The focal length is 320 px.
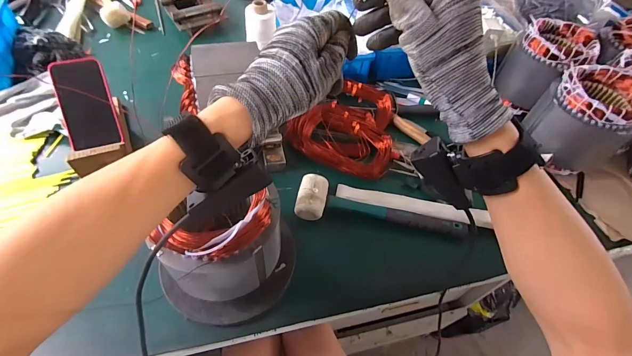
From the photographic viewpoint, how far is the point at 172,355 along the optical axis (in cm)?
42.8

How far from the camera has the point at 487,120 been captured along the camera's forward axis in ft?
0.77

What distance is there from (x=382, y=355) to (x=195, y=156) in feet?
3.69

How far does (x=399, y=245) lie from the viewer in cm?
54.3

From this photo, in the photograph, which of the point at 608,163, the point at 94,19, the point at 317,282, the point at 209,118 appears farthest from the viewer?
the point at 94,19

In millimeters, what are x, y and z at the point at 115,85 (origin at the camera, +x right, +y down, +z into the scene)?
(-435, -201, 706)

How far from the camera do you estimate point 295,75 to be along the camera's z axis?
0.770 feet

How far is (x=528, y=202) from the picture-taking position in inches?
9.95

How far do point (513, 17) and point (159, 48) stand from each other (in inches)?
34.85

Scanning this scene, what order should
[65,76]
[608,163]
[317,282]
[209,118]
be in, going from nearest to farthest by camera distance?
[209,118] → [317,282] → [65,76] → [608,163]

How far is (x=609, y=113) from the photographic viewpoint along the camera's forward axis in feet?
1.71

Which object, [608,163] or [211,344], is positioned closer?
[211,344]

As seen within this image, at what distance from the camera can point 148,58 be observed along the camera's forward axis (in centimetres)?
78.8

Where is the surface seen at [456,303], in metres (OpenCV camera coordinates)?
(0.365, 0.327, 0.845)

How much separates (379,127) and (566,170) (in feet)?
1.22

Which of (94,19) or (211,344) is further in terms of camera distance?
(94,19)

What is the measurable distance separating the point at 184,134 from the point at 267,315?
0.33m

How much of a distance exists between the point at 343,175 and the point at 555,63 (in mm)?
463

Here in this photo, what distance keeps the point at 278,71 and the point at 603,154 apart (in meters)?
0.68

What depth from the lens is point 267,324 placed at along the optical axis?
452 mm

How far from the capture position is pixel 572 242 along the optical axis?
24.7cm

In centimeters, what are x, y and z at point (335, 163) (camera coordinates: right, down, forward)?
(3.7, -2.8, 61.0)
